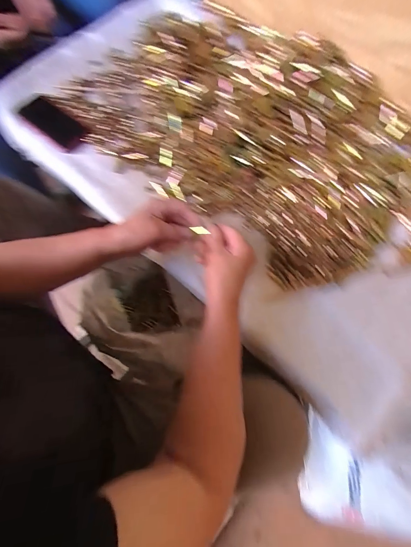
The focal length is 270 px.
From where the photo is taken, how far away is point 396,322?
43.0 cm

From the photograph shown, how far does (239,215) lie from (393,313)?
11.95 inches

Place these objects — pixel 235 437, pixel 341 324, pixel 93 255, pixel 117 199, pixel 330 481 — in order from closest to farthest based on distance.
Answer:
1. pixel 235 437
2. pixel 93 255
3. pixel 341 324
4. pixel 117 199
5. pixel 330 481

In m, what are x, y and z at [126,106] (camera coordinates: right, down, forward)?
(-0.161, -0.340, 0.550)

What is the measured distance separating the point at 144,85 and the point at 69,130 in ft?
0.594

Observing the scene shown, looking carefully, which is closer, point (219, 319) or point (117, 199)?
point (219, 319)

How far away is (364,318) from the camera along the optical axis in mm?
441

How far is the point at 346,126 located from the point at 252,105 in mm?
206

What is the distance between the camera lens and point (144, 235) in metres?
0.393

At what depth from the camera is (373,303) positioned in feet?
1.452

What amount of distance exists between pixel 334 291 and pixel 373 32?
1.541 ft

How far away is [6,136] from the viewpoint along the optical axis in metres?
0.542

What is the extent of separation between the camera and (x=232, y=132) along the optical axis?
50.0cm

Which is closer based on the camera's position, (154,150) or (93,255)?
(93,255)

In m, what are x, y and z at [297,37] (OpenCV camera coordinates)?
(0.184, -0.476, 0.545)

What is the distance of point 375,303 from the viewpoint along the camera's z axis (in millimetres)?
443

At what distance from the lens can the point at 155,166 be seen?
526mm

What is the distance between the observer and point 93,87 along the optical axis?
0.548 m

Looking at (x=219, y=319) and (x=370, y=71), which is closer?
(x=219, y=319)

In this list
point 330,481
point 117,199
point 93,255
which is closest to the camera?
point 93,255

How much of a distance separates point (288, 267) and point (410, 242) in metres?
0.222

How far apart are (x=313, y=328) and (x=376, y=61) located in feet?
1.731

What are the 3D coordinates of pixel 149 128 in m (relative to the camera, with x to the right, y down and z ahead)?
(-0.110, -0.284, 0.531)
